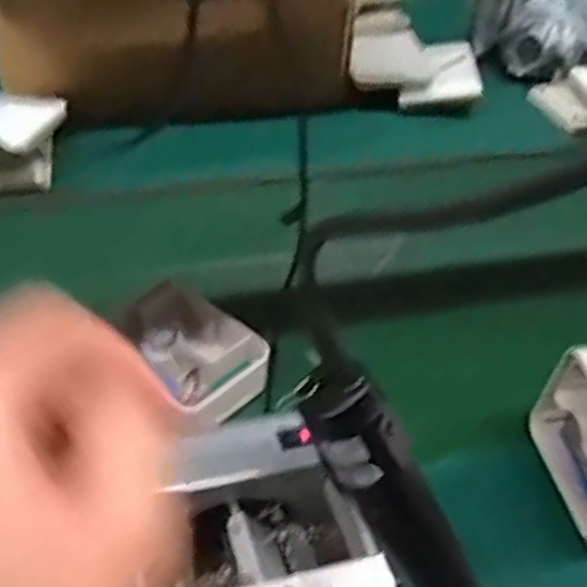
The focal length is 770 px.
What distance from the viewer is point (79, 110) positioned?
864mm

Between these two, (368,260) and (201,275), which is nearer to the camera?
(201,275)

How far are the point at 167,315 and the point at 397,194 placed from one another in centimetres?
37.5

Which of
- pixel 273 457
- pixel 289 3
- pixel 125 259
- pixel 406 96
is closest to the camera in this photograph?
pixel 273 457

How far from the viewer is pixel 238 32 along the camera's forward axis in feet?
2.97

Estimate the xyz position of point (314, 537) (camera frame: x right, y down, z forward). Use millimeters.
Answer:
(13, 150, 458)

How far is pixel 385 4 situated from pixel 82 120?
0.46 metres

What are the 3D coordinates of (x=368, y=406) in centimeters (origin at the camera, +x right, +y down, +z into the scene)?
(3.3, 5.0, 33.4)

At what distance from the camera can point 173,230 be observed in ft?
2.41

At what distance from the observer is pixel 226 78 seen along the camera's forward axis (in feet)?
3.08

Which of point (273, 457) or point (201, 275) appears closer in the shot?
point (273, 457)

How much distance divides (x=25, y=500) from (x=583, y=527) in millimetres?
488

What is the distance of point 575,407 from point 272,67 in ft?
1.82

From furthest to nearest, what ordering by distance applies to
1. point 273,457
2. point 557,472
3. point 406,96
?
point 406,96 > point 557,472 > point 273,457

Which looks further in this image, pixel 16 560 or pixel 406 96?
pixel 406 96

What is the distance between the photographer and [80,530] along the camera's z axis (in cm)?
18.4

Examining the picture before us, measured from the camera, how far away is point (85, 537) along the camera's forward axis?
18.4cm

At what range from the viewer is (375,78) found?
966 mm

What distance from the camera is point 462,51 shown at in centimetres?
105.8

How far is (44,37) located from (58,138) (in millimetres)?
98

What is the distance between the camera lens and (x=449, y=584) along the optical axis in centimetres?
42.2

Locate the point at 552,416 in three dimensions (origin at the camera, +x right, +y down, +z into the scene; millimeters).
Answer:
(206, 98, 608)

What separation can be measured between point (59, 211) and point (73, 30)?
0.695 ft
